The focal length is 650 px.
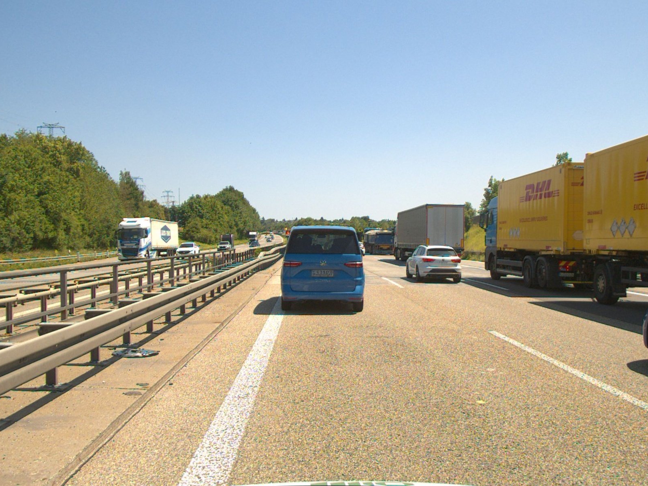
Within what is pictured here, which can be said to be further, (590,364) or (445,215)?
(445,215)

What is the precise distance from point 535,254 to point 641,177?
40.9 feet

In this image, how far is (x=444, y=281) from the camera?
25.7 metres

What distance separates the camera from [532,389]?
6.88 m

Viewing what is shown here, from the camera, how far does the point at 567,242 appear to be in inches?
792

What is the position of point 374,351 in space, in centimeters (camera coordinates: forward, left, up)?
(927, -71, -147)

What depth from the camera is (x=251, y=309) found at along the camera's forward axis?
1507 cm

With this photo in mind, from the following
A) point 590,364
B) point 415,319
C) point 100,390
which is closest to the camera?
point 100,390

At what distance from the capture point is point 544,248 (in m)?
22.7

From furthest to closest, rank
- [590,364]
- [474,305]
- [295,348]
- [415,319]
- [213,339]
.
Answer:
[474,305] → [415,319] → [213,339] → [295,348] → [590,364]

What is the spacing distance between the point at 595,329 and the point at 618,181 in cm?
598

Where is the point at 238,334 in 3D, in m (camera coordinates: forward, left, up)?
(11.02, 1.44, -1.46)

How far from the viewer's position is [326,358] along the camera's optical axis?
28.6ft

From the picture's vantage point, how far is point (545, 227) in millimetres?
22014

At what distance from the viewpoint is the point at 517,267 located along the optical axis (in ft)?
86.4

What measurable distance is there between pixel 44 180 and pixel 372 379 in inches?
2987

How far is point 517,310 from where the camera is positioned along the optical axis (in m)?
15.3

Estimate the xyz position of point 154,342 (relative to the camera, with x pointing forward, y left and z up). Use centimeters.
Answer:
(945, 245, -136)

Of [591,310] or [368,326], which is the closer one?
[368,326]

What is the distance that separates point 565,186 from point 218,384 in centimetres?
1596

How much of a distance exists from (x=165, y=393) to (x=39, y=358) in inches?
68.1

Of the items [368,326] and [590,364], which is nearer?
[590,364]

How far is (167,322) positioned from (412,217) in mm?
38869
